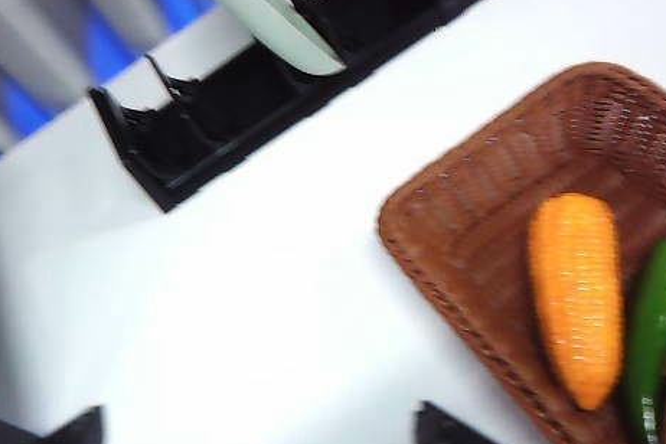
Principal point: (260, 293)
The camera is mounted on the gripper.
Report the vector from the camera to the corn as three numbers in centimeters, with axes x right, y down, z forward. Answer: (18.8, -2.3, 39.5)
